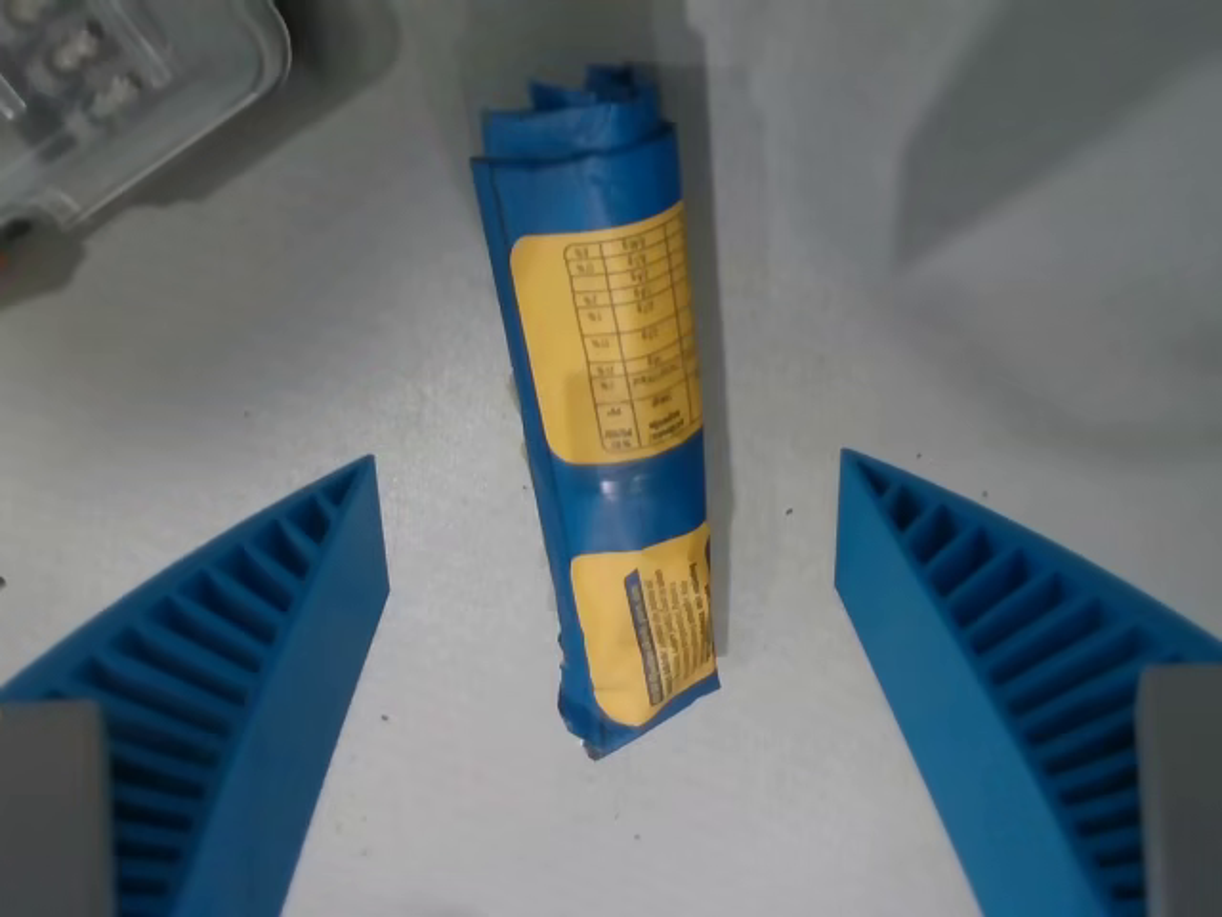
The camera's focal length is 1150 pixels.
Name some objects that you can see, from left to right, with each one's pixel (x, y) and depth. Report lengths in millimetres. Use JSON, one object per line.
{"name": "clear plastic container", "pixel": [96, 96], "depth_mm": 209}
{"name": "rolled blue plastic package", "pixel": [581, 203], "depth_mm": 214}

